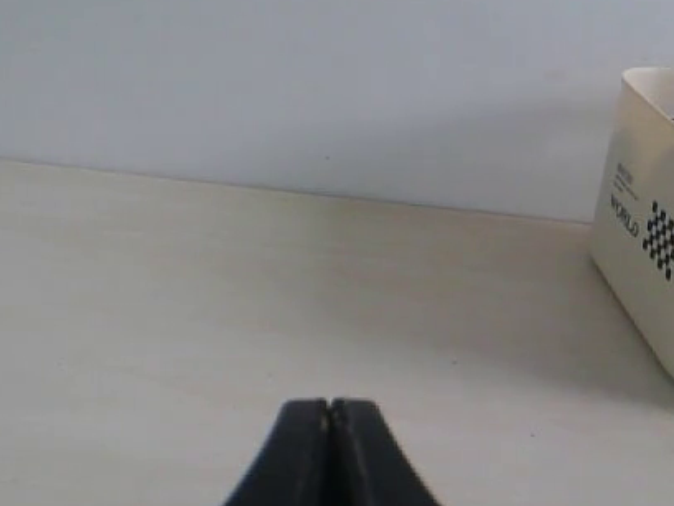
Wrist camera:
pixel (498, 407) z distance from camera: 446 millimeters
nearest to cam (pixel (45, 249)|pixel (139, 147)): Pixel (45, 249)
pixel (483, 467) depth: 403 millimeters
pixel (564, 98) camera range: 618 millimeters
viewer distance to pixel (102, 360): 448 millimeters
